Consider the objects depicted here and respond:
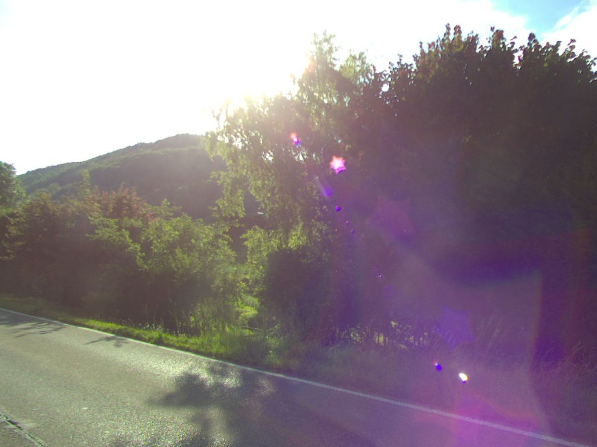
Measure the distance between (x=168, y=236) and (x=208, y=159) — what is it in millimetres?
3085

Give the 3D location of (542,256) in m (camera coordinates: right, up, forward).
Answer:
(4.48, -0.58, 8.71)

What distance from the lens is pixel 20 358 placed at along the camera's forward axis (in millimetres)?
8015

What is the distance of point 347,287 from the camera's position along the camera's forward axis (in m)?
11.7

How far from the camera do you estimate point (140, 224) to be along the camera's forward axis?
2097 centimetres

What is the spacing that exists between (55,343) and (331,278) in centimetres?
612

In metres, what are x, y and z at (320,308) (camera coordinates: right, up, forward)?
(0.55, -1.96, 11.84)

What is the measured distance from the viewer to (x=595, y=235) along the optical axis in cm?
807

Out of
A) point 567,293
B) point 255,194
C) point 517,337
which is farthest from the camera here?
point 255,194

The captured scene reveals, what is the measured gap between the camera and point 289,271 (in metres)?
13.0

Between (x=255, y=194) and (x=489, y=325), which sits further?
(x=255, y=194)

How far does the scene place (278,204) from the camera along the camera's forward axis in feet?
55.6

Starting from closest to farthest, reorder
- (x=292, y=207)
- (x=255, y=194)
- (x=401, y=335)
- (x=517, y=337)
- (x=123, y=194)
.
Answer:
(x=517, y=337) → (x=401, y=335) → (x=292, y=207) → (x=255, y=194) → (x=123, y=194)

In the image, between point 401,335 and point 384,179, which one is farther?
point 401,335

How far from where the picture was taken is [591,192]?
8.04 meters

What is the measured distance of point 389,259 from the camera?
10028mm

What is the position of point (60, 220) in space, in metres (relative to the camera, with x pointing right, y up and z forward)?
(-9.67, 0.08, 22.13)

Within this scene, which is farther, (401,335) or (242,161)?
(242,161)

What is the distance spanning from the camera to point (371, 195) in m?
9.72

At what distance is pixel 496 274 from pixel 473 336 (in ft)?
4.29

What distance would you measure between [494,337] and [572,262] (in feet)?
6.85

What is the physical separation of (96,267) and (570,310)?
1739 centimetres

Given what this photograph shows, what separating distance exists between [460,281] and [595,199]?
2.74m
